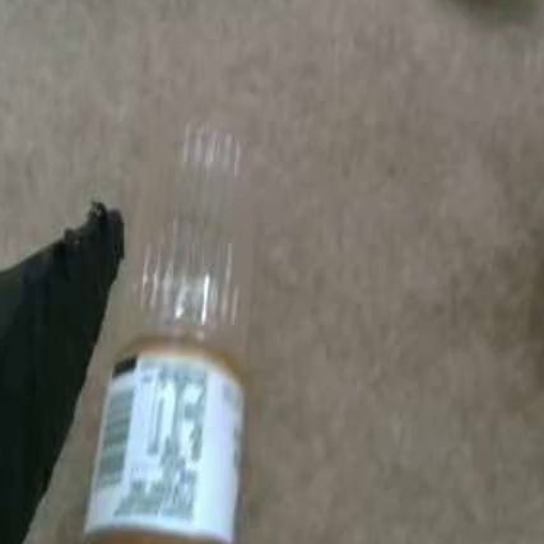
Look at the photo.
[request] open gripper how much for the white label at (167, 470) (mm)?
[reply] 50 mm
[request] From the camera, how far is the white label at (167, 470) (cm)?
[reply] 21.0 cm
